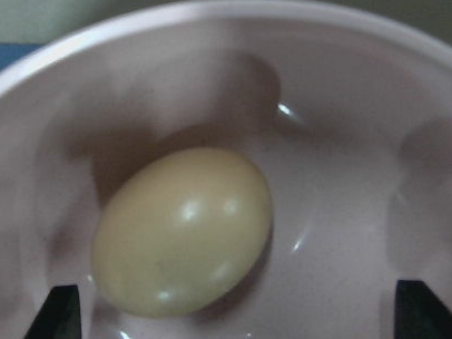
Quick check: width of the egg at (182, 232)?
roughly 55 mm
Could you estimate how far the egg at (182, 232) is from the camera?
It's roughly 136 mm from the lens.
